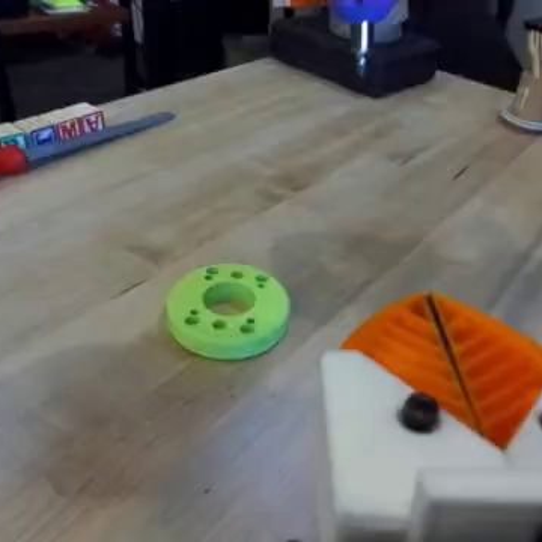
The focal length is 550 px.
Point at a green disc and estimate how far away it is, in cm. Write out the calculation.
Position in the image: (228, 301)
Edge pixels: (166, 311), (289, 311)
Size in pixels = 289 − 166 = 123 px
Actual size ≈ 8.7 cm
Depth = focal length × actual size / size in pixels = 550 × 8.7 / 123 = 38.9 cm
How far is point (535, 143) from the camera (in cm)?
73.1
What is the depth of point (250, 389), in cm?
36.0
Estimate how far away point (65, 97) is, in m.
2.941
